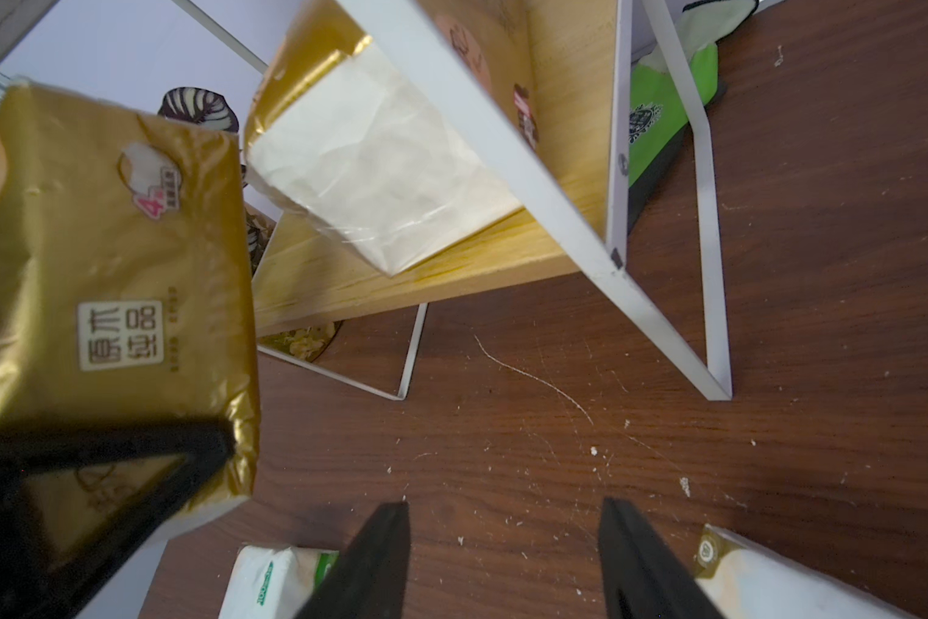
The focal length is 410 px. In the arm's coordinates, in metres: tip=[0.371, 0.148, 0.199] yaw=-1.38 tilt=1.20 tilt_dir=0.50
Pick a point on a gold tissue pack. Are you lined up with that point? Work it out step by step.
Gold tissue pack: pixel (104, 273)
Spot straight below the gripper: (702, 577)
Offset right in the image ~ -0.115 m
Offset up in the image ~ 0.074 m
Image right, in the arm's axes = (cos(yaw), sin(yaw)) = (cos(-1.38), sin(-1.38)) = (0.190, -0.982)
Image up, in the arm's axes = (-sin(yaw), cos(yaw)) = (0.982, 0.190)
Move = offset right * image right + offset up * image up = -0.115 * (0.190, -0.982) + 0.074 * (0.982, 0.190) = (0.051, 0.127) m
New position = tip + move = (0.371, 0.148) + (0.051, 0.127) = (0.422, 0.275) m
Distance to move = sqrt(0.051**2 + 0.127**2) = 0.137 m
Lined up (within 0.02 m)? 0.137 >= 0.02, so no
